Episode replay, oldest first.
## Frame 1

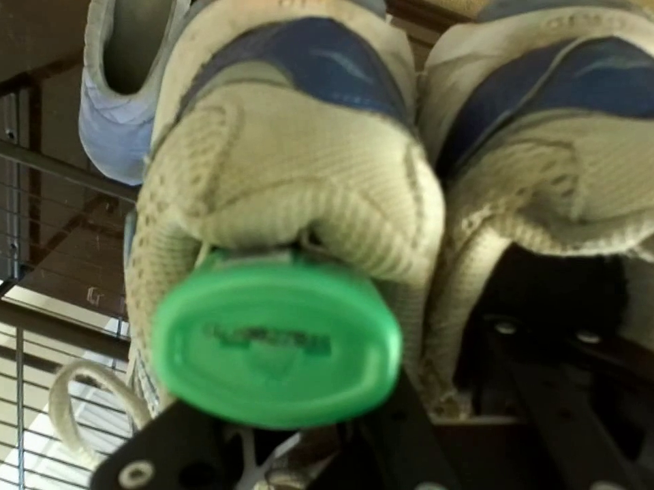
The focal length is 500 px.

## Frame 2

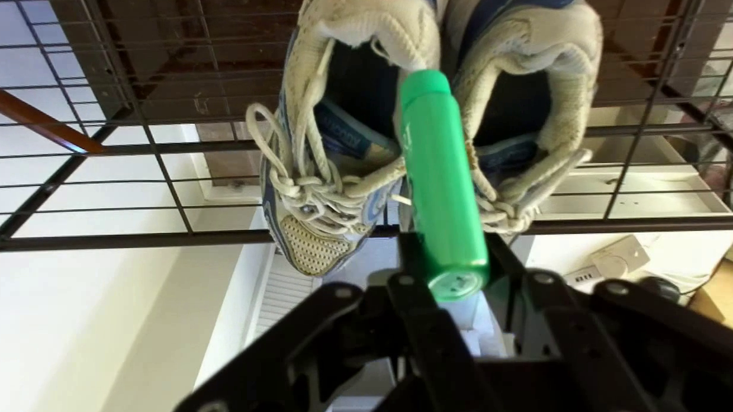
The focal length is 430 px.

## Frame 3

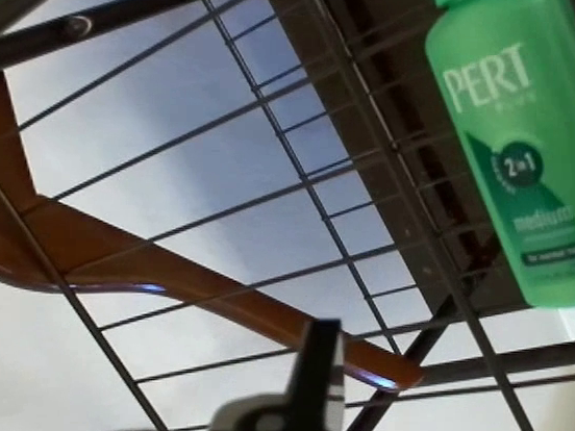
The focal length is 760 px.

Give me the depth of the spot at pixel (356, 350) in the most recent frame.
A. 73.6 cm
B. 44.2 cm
B.
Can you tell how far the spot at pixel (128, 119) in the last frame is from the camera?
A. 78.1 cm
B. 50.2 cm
A.
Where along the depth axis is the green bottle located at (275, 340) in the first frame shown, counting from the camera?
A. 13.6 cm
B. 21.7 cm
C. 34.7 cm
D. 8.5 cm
D.
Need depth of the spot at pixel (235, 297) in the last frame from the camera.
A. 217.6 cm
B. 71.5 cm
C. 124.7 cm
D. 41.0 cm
D.
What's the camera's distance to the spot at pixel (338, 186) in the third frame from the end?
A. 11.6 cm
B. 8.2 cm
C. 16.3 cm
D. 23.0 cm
B.
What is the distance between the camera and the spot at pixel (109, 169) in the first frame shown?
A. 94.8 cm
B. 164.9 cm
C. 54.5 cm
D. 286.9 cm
C.
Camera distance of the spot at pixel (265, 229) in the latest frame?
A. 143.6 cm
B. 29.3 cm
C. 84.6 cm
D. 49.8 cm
C.
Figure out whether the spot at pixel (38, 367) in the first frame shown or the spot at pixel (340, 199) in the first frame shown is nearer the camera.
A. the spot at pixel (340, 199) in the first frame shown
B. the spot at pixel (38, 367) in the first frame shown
A.
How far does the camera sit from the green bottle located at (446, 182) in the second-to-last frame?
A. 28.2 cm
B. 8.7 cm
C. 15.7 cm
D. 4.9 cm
C.
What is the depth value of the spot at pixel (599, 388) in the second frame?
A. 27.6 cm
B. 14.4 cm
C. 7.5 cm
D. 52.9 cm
C.
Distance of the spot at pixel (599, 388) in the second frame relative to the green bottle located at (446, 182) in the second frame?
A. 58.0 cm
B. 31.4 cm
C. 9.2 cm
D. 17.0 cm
C.
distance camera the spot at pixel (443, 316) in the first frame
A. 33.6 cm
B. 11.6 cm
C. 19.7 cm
B.
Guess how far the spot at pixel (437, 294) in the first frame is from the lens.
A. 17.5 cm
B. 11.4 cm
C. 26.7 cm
B.
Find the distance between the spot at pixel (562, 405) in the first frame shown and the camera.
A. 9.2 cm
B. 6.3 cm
A.
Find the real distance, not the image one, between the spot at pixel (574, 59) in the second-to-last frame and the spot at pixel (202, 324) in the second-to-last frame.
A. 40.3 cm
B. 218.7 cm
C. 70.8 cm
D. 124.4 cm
D.
